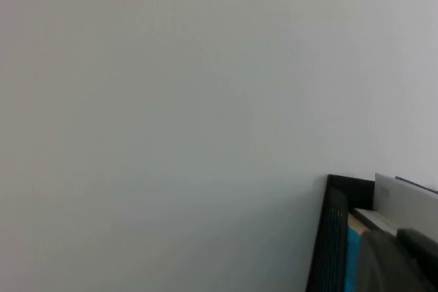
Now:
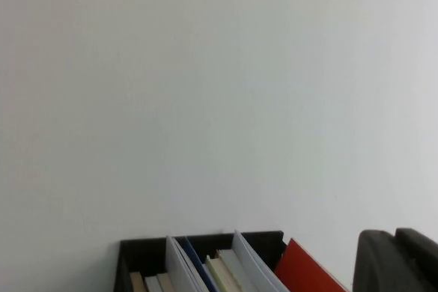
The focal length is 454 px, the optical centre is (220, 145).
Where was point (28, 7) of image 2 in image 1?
out of view
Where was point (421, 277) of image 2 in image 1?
on the gripper
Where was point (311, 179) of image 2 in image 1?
out of view
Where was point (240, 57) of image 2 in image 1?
out of view
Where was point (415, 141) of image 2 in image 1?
out of view
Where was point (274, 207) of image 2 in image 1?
out of view
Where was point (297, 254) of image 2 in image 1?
out of view
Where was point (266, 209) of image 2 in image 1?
out of view
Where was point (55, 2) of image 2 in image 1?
out of view
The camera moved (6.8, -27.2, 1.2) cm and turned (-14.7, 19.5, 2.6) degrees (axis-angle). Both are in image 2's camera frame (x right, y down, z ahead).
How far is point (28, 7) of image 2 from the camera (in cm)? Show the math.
Match in image 1: out of view, so can't triangulate
Estimated depth ≈ 44.9 cm
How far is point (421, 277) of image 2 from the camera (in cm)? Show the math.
Match in image 1: it moves with the camera, so can't triangulate
Estimated depth ≈ 9.0 cm
